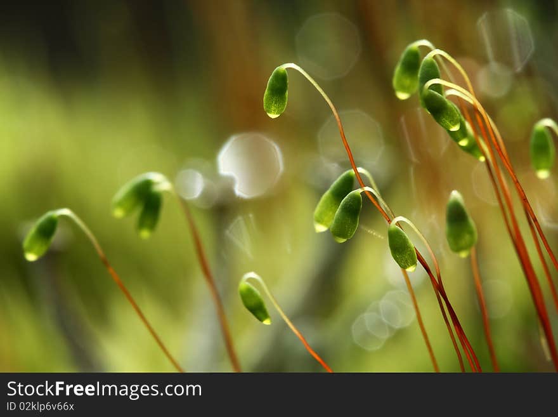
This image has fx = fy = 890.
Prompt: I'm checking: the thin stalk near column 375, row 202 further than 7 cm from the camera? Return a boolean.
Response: False

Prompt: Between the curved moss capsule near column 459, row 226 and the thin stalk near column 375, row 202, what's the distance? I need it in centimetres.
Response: 0.4

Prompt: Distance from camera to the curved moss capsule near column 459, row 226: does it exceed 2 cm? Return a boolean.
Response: True

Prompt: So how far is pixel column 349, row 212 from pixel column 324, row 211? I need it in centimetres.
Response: 0.3

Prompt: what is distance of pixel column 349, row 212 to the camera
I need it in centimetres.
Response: 3.9

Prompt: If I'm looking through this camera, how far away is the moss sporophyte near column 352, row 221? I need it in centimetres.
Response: 3.9

